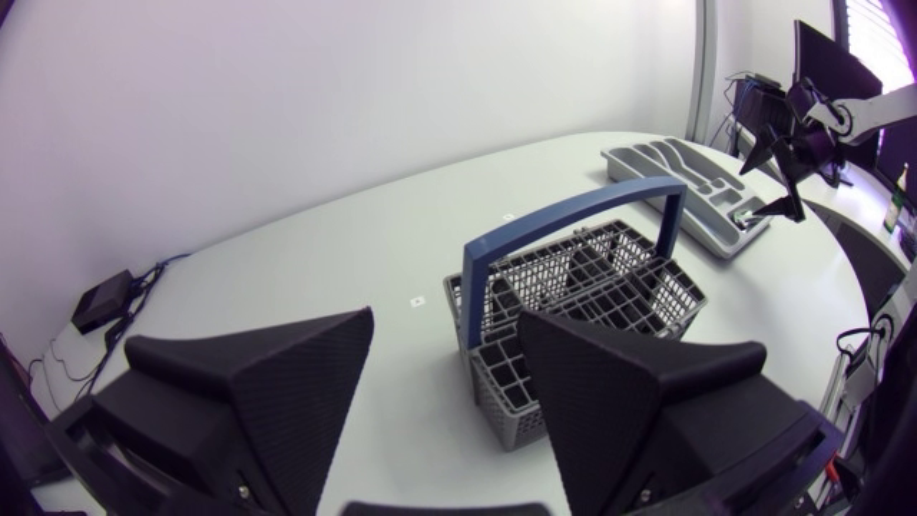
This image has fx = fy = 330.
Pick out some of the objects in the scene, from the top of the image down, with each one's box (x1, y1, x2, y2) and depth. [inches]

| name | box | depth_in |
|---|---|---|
| gray plastic cutlery tray | [602, 138, 769, 259] | 18.7 |
| gray dishwasher cutlery basket | [444, 178, 706, 452] | 10.9 |

